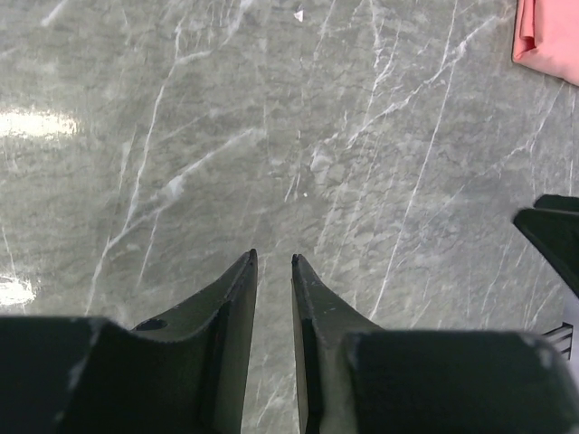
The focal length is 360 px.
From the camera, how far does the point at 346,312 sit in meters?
0.087

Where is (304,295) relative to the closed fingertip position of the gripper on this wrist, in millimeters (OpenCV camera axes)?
(10, 3, -51)

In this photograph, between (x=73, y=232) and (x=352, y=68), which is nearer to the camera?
(x=73, y=232)

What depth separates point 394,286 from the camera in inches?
16.34

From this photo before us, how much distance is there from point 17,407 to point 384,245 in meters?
0.393

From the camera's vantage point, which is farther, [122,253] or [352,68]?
[352,68]

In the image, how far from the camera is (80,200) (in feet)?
0.802

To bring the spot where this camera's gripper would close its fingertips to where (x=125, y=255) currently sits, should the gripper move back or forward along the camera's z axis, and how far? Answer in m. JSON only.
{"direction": "forward", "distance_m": 0.114}

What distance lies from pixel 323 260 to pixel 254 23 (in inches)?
8.81

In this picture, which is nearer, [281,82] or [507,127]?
[281,82]

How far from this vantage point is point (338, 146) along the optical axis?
351 millimetres

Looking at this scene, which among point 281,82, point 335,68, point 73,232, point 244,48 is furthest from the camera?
point 335,68

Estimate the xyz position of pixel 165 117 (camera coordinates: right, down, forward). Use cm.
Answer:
(-9.3, -7.7, 26.6)

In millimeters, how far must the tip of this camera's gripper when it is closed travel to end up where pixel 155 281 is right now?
164

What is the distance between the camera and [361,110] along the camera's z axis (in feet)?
1.178

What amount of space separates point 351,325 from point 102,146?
234mm

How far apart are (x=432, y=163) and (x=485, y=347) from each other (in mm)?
427

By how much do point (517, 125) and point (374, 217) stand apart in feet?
0.984

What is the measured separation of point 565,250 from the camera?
224 mm

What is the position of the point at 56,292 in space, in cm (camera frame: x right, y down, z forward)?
(-16.1, 5.1, 24.4)

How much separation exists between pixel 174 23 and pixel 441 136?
1.046ft

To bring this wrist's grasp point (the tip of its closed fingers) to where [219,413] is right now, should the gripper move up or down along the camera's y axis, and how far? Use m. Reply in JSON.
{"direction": "down", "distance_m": 0.023}

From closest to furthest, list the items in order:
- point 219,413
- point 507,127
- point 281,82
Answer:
point 219,413
point 281,82
point 507,127

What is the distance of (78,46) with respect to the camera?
0.233 meters

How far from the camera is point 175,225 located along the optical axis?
0.917ft

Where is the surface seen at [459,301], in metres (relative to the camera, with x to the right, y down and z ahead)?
(0.235, 0.113, 0.484)

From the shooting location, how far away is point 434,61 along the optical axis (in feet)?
1.327
